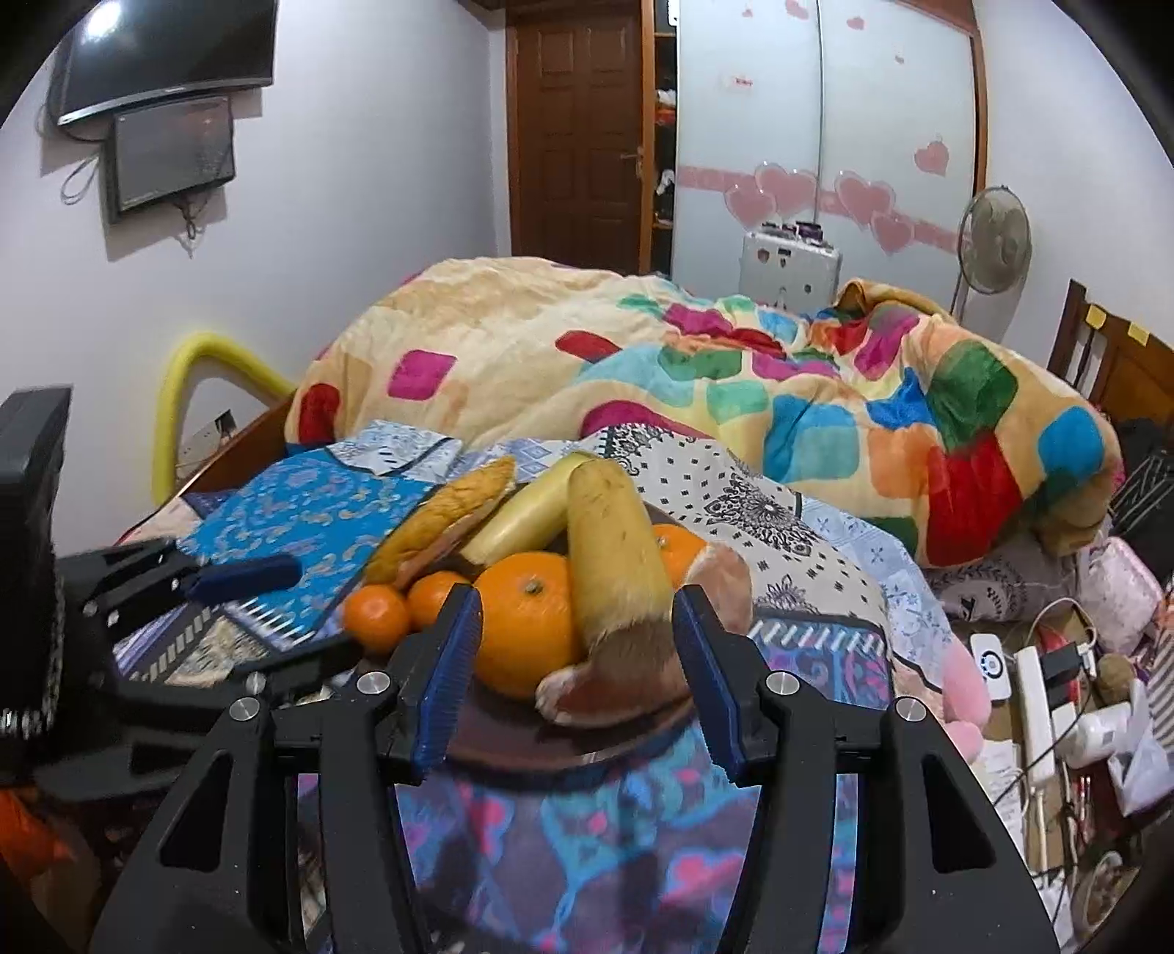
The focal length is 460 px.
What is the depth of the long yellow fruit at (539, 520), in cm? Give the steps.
Real size ≈ 3.3 cm
Opposite edges: (515, 495), (555, 537)
Apparent size = sqrt((555 - 515)^2 + (537 - 495)^2) = 58 px
Distance = focal length * real size / apparent size = 460 * 3.3 / 58 = 26.2 cm
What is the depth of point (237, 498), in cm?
32.9
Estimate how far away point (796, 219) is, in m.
1.47
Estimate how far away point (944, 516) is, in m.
0.38
